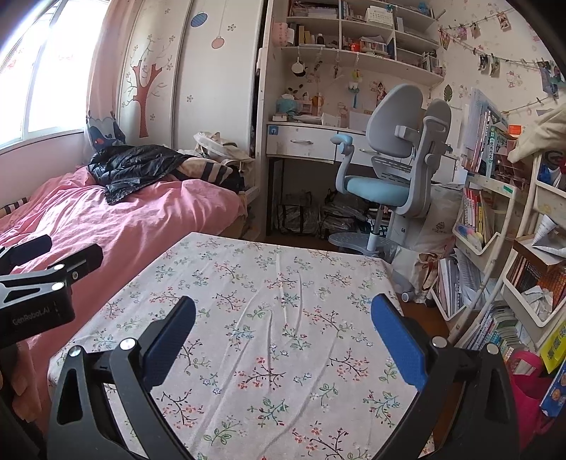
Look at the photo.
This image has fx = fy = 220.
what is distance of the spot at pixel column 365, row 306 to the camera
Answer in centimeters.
34.7 cm
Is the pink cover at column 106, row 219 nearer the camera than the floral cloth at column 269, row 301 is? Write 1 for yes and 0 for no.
0
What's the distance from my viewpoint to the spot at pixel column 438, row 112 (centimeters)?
57.6 cm
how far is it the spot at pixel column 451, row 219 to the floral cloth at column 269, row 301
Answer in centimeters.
92.2 cm
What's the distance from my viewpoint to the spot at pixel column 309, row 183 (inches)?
69.5 in
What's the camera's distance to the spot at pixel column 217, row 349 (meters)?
0.254 m
